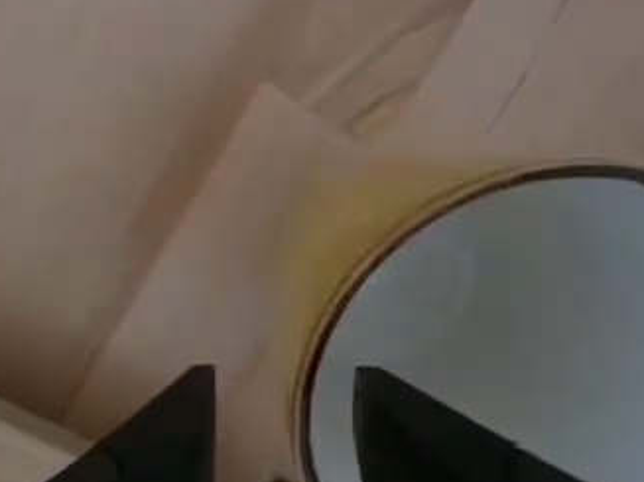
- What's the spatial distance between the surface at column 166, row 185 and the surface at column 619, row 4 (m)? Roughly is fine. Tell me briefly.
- Roughly 0.17 m in a straight line.
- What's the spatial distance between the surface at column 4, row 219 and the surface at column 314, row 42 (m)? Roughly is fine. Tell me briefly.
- Roughly 0.12 m in a straight line.
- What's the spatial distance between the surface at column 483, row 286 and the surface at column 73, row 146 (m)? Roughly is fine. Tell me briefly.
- Roughly 0.15 m in a straight line.
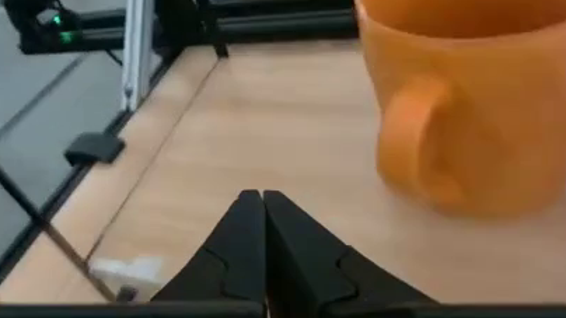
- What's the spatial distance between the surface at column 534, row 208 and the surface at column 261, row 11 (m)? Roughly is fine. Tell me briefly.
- Roughly 0.33 m in a straight line.
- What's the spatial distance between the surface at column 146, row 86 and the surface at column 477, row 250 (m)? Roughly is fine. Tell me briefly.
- Roughly 0.33 m in a straight line.
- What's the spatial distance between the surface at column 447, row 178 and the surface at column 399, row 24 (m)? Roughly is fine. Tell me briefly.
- Roughly 0.06 m in a straight line.
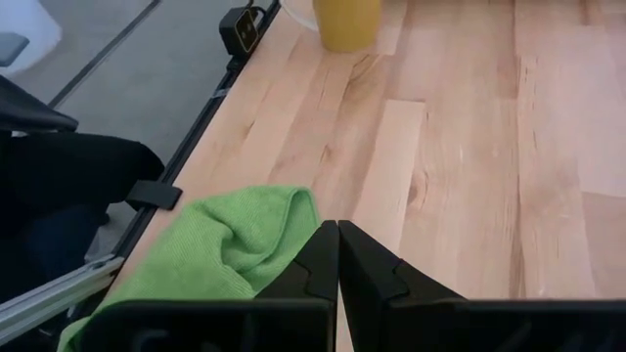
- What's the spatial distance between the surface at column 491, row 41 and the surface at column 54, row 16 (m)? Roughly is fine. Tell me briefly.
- Roughly 3.16 m in a straight line.
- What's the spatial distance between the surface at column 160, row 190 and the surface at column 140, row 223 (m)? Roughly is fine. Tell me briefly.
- Roughly 0.04 m in a straight line.
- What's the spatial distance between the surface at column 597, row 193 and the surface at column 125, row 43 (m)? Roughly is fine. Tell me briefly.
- Roughly 2.46 m in a straight line.
